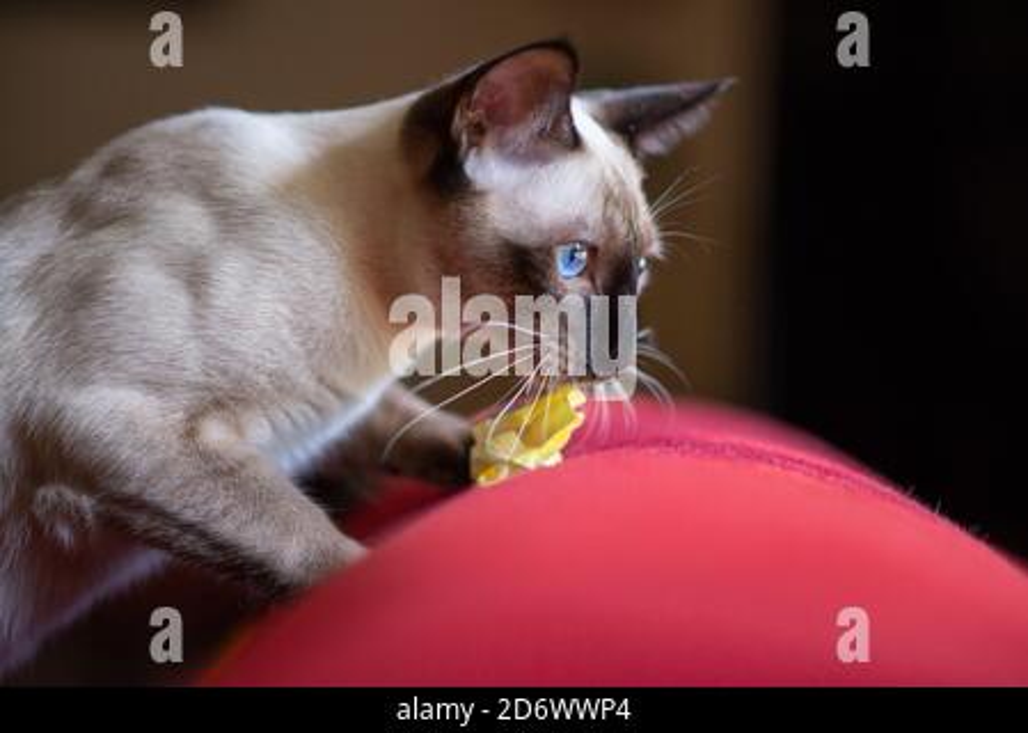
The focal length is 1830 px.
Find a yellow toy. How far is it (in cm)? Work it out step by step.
Pixel: (527, 436)
Edge pixels: (472, 470), (584, 399)
Apparent size = sqrt((584 - 472)**2 + (470 - 399)**2) = 133 px
Real size ~ 4.5 cm
Distance = focal length * real size / apparent size = 1830 * 4.5 / 133 = 61.9 cm
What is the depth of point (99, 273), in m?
0.593
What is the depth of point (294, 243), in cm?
60.8
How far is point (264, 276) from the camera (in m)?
0.599
